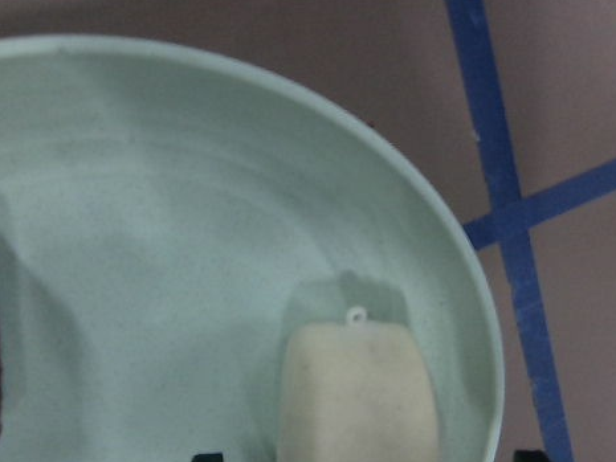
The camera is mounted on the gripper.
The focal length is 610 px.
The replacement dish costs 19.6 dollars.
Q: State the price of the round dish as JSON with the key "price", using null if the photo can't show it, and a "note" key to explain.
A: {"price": null, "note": "The photo can't show what the dish cost."}
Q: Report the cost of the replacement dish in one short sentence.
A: The replacement dish costs 19.6 dollars.
Q: Guess how far the spot at pixel <460, 163> is from the lens. [cm]
A: 17.0
Q: From this vantage point, how far off is the spot at pixel <357, 440>, in cm?
A: 14.5
Q: Is the spot at pixel <146, 428> nearer the camera than the spot at pixel <376, 411>, or is it the reverse?
A: spot at pixel <376, 411>
Q: Figure out the depth difference between the spot at pixel <572, 376> and the closer spot at pixel <16, 290>
[cm]
A: 5.4
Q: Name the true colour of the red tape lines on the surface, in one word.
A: Blue
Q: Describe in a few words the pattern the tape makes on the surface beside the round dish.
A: Crossing straight lines
